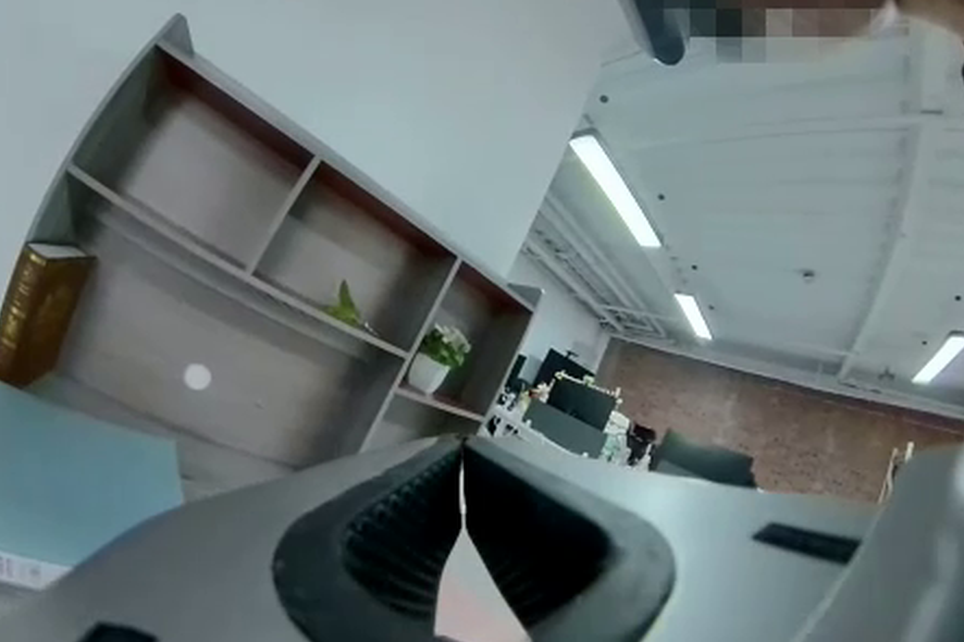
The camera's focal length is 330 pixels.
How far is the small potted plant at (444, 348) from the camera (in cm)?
68.4
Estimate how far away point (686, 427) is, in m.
3.90
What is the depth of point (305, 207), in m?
0.57
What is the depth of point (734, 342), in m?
3.77
